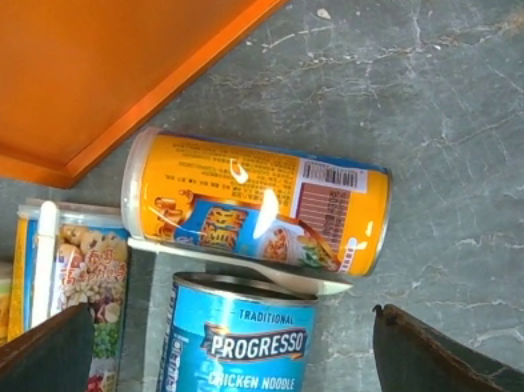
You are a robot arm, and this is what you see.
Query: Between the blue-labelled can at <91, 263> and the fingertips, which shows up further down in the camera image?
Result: The fingertips are further down in the camera image.
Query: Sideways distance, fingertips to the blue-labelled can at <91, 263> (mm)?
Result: Roughly 80 millimetres left.
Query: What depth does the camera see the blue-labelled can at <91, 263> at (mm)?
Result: Roughly 294 millimetres from the viewpoint.
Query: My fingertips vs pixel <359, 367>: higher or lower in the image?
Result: The fingertips are higher in the image.
